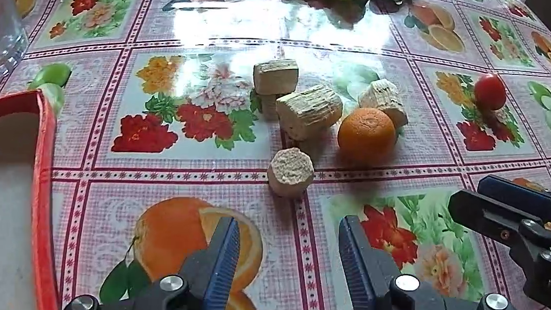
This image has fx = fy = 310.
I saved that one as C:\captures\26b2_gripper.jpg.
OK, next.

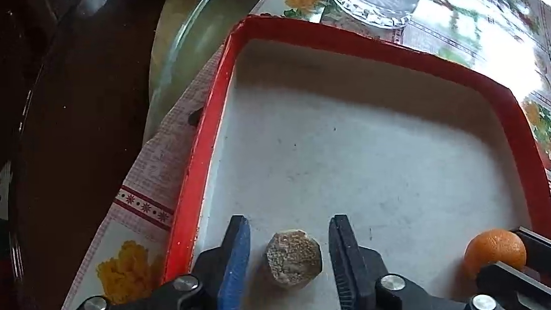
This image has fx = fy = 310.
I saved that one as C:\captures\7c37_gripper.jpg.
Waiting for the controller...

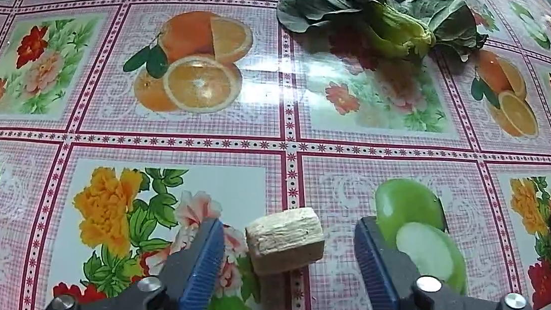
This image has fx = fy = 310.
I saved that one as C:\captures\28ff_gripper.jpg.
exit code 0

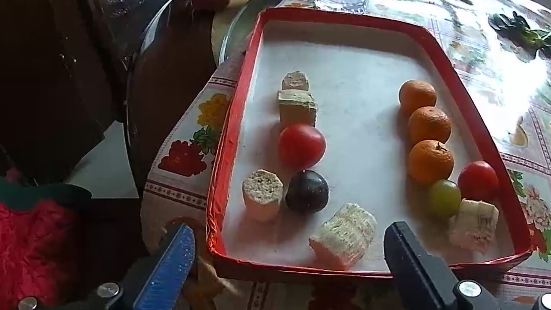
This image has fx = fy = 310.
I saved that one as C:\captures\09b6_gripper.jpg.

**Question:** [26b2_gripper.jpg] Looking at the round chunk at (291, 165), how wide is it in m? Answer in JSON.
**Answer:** {"value_m": 0.023}

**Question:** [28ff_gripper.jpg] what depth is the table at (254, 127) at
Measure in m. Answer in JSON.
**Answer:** {"value_m": 0.161}

